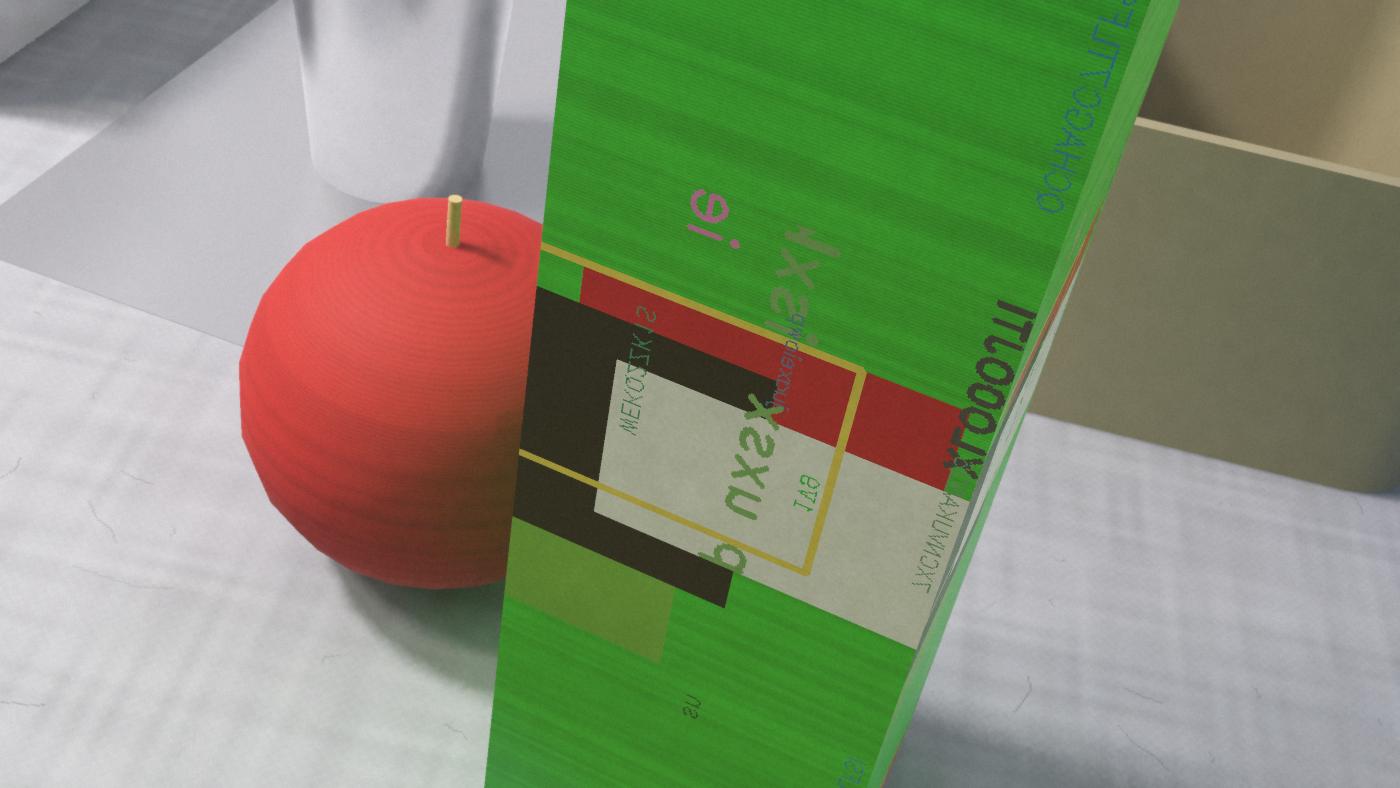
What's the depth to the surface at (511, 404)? 28.9 centimeters
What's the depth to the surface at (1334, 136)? 50.3 centimeters
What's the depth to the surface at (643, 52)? 17.9 centimeters
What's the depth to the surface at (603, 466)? 21.8 centimeters
